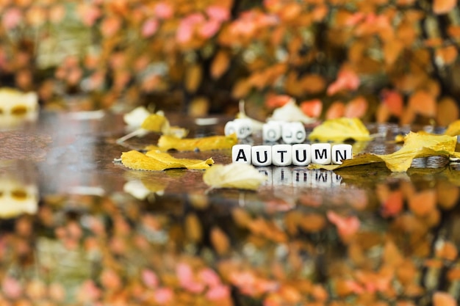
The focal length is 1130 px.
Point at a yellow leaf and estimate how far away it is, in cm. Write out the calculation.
Position in the image: (405, 152)
Edge pixels: (310, 166), (455, 141)
Apparent size = √((455 − 310)² + (166 − 141)²) = 147 px
True size ≈ 7.5 cm
Distance from the camera = focal length × true size / apparent size = 1130 × 7.5 / 147 = 57.7 cm
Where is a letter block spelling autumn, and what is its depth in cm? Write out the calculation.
Position in the image: (292, 155)
Edge pixels: (231, 155), (352, 153)
Apparent size = √((352 − 231)² + (155 − 153)²) = 121 px
True size ≈ 6.0 cm
Distance from the camera = focal length × true size / apparent size = 1130 × 6.0 / 121 = 56.0 cm
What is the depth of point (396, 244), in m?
0.533
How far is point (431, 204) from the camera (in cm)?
49.0
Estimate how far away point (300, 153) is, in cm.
56.5
